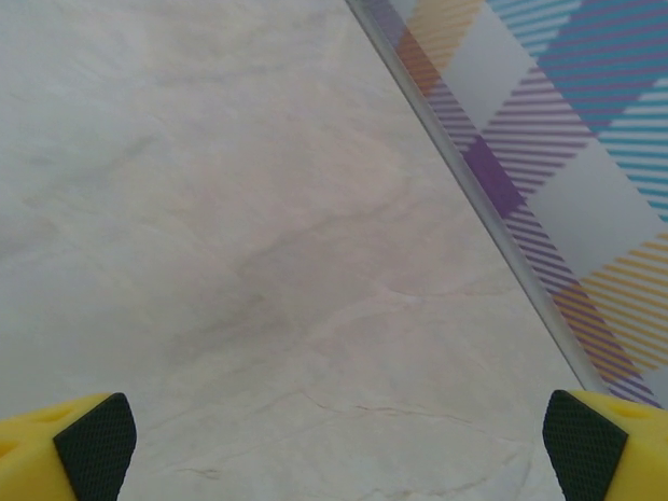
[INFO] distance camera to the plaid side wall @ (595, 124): 34 cm
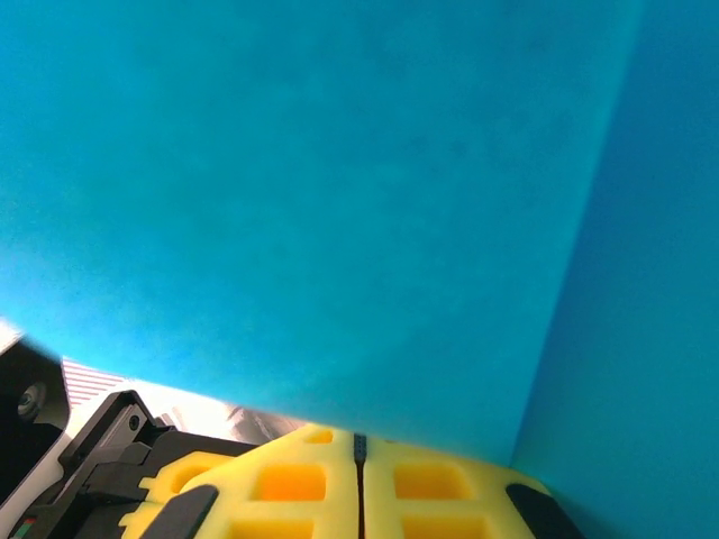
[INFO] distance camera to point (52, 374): 13 cm
